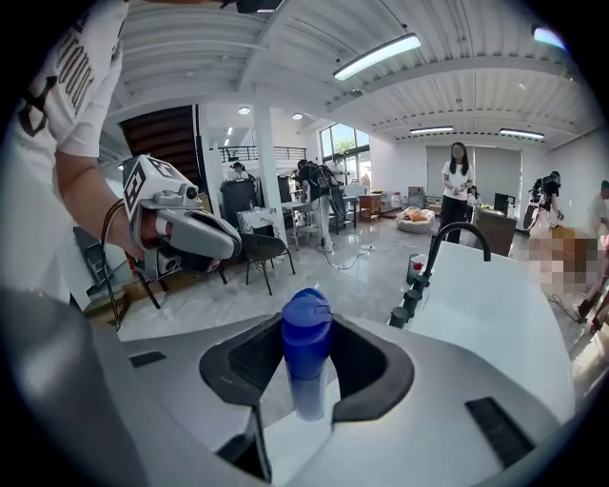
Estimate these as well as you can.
(1) Between pixel column 343, row 293 and pixel column 258, row 190, which is further from where the shot was taken? Tell me briefly.
Solution: I'd go with pixel column 258, row 190.
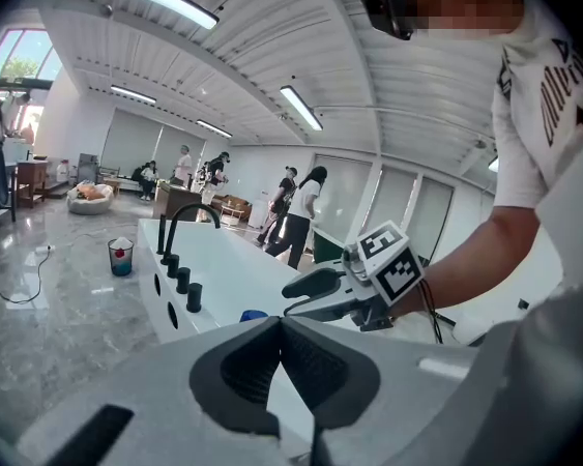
(2) Between pixel column 244, row 196 and pixel column 400, row 148, which is further from where the shot was taken? Tell me briefly.
Solution: I'd go with pixel column 244, row 196.
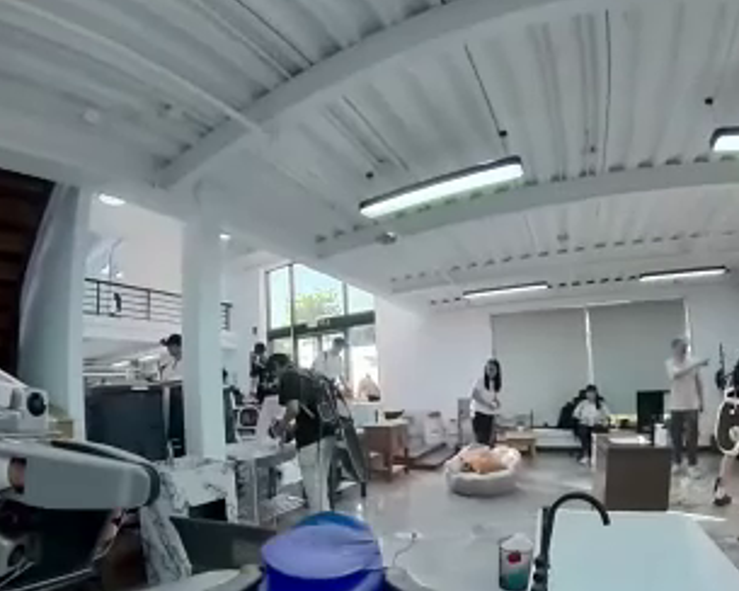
(3) Between pixel column 507, row 134 and pixel column 289, row 318, which is further from where the shot was taken? Tell me briefly.
Solution: I'd go with pixel column 289, row 318.
